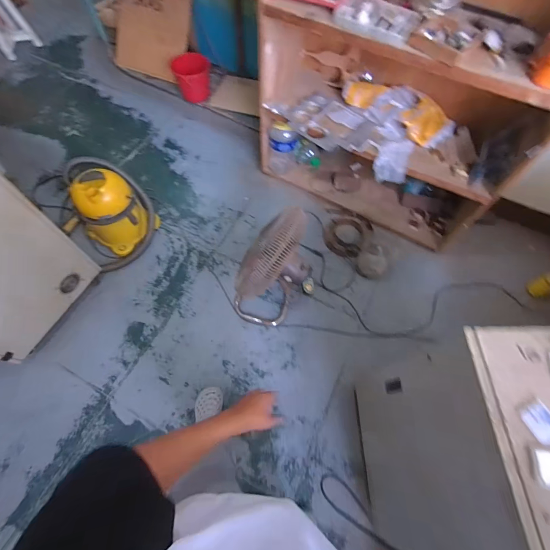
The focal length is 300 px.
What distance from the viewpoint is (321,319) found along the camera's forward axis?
157.5 cm

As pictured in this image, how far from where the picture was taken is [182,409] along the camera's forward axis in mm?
1414

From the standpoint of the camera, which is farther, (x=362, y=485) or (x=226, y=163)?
(x=226, y=163)

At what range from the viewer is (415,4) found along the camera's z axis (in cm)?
114.9

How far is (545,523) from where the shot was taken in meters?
0.499

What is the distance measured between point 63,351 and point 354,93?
1959 mm

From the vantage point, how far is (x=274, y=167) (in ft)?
6.411

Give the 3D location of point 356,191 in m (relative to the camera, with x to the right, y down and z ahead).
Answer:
(0.535, -0.553, 1.969)

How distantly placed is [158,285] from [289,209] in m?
0.861

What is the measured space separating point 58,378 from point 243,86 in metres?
2.393

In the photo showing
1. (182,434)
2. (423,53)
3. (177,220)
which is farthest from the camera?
(177,220)

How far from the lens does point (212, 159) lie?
2.174m

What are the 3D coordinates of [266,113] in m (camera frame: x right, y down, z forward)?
(-0.045, -0.882, 1.634)

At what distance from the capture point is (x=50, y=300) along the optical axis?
143.1 centimetres

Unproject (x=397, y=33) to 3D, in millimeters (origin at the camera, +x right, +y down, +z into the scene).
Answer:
(435, -854, 1046)

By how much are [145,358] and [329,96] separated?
1.646 metres

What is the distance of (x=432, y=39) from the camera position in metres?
1.015

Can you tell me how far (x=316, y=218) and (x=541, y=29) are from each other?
46.94 inches

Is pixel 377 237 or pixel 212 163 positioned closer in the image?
pixel 377 237

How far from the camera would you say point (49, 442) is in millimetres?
1350

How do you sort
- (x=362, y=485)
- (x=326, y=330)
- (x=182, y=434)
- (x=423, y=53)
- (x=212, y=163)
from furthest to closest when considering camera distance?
(x=212, y=163) > (x=326, y=330) > (x=362, y=485) > (x=423, y=53) > (x=182, y=434)

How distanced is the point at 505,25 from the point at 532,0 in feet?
0.344

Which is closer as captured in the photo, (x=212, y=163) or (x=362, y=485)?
(x=362, y=485)
